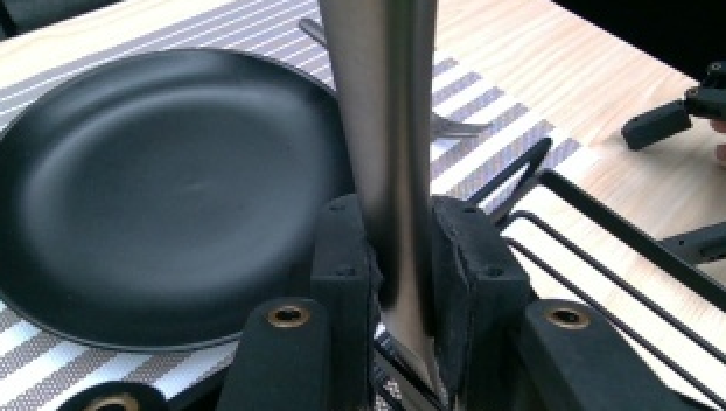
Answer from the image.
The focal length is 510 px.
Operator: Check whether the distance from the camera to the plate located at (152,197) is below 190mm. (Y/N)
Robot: N
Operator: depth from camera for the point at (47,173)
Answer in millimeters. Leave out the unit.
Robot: 280
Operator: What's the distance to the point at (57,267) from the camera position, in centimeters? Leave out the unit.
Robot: 24.7
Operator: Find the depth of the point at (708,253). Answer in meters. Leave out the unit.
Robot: 0.277
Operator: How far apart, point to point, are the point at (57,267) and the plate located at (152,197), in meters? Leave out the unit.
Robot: 0.061
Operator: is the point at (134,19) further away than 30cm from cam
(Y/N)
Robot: Y
